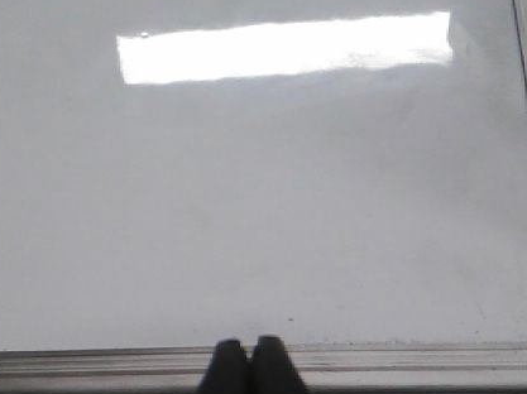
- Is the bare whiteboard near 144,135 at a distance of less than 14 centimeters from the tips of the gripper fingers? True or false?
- false
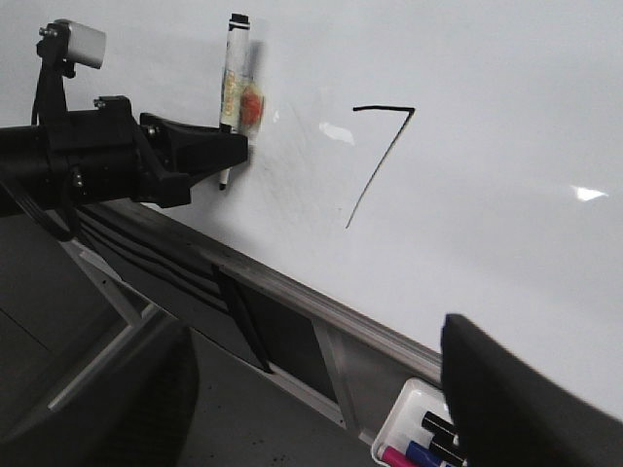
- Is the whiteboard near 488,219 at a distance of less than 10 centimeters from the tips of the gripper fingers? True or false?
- false
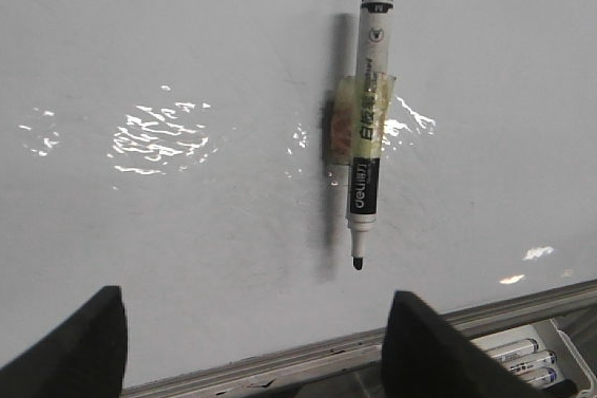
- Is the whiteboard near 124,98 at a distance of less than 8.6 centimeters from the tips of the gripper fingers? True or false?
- false
